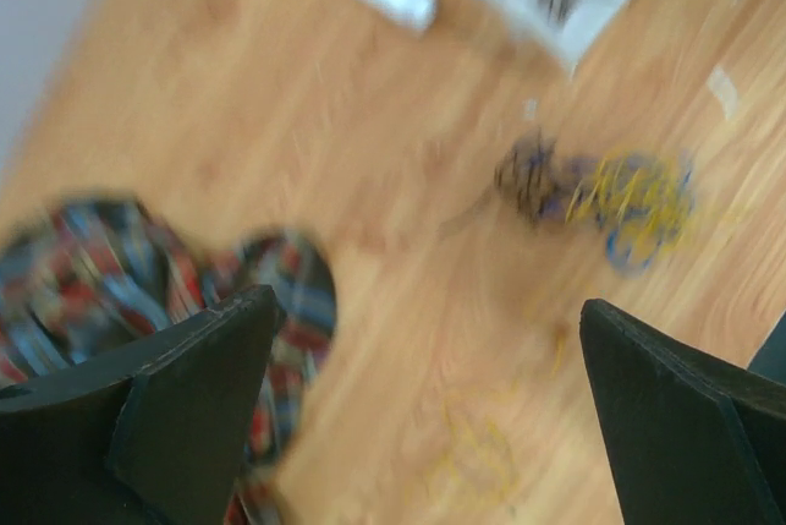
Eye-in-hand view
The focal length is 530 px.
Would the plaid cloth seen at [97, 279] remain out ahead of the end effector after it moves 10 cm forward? yes
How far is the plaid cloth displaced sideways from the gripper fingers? left by 28.3 cm
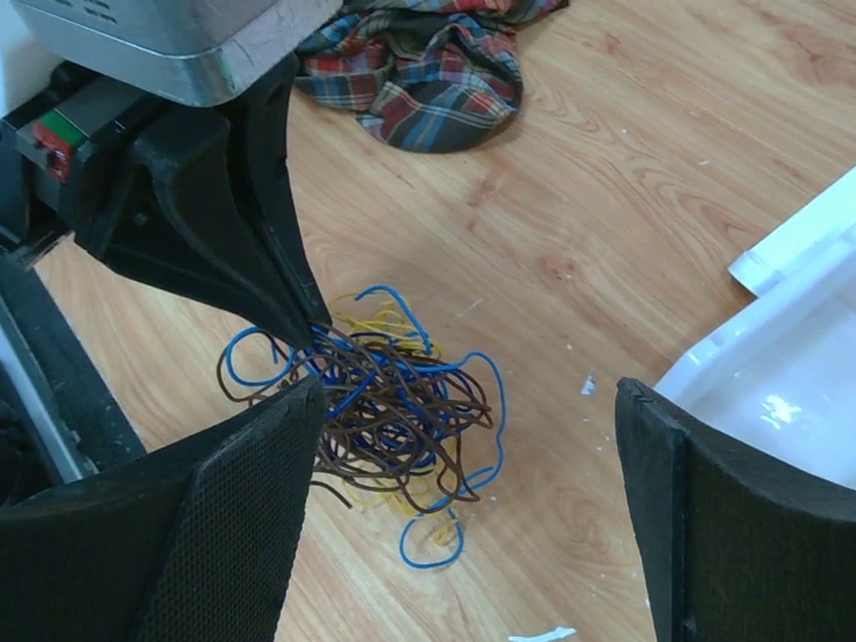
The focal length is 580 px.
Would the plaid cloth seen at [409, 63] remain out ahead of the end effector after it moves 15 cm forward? yes
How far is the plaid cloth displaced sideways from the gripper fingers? left by 6.1 cm
